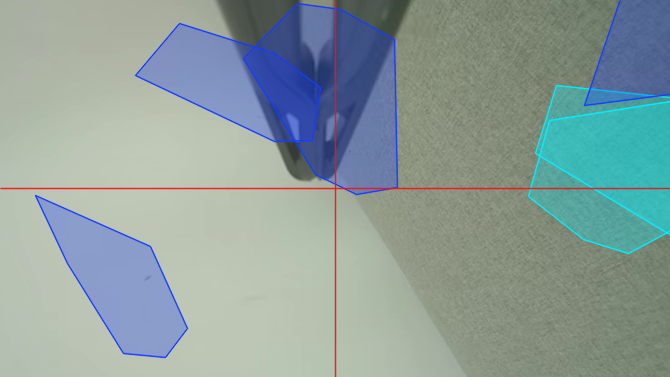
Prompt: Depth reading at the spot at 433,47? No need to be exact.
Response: 22 centimeters

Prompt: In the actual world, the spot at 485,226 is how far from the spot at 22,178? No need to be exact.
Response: 60 centimeters

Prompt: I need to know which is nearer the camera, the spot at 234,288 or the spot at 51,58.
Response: The spot at 234,288

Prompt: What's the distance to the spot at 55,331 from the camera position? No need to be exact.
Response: 46 centimeters

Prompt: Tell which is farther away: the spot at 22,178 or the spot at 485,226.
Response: The spot at 22,178

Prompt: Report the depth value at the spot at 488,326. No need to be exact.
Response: 28 centimeters

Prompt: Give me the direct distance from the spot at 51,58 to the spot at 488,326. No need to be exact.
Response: 74 centimeters

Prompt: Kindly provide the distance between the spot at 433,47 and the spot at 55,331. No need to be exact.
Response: 50 centimeters

